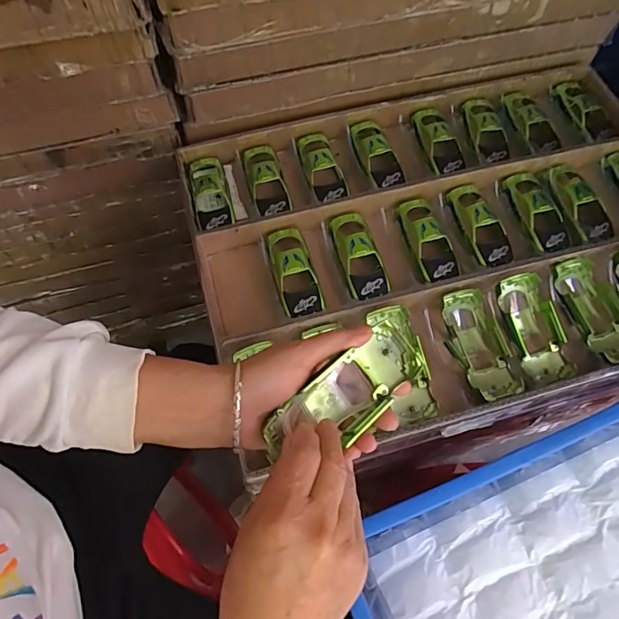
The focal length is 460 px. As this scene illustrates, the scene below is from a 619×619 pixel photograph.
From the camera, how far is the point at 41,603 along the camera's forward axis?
0.297m

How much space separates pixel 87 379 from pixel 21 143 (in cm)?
44.0

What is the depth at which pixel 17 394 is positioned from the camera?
0.981 feet

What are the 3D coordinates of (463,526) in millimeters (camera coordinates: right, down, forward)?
(157, 221, 472)

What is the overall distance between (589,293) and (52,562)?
2.061ft

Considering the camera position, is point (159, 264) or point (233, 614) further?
point (159, 264)

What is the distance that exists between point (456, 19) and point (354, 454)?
589 millimetres

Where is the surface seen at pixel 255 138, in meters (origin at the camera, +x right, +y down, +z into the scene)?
(-0.077, -0.243, 0.660)

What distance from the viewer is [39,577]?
30.7 centimetres

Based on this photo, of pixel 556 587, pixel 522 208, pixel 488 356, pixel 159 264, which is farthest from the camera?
pixel 159 264

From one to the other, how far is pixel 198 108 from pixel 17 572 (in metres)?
0.538

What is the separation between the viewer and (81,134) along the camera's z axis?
0.600m

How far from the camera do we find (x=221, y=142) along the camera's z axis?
2.124 ft

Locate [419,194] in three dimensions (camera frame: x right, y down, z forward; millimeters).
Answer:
(148, -156, 626)

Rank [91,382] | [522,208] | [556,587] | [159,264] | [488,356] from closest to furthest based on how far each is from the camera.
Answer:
[91,382] → [556,587] → [488,356] → [522,208] → [159,264]

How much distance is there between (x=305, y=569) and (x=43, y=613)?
18.3 cm

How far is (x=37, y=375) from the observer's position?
0.302 meters

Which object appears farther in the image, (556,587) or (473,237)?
(473,237)

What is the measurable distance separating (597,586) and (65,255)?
866mm

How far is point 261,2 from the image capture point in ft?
1.684

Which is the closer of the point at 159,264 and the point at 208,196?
the point at 208,196

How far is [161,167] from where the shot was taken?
683 mm

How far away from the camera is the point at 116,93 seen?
0.565 metres
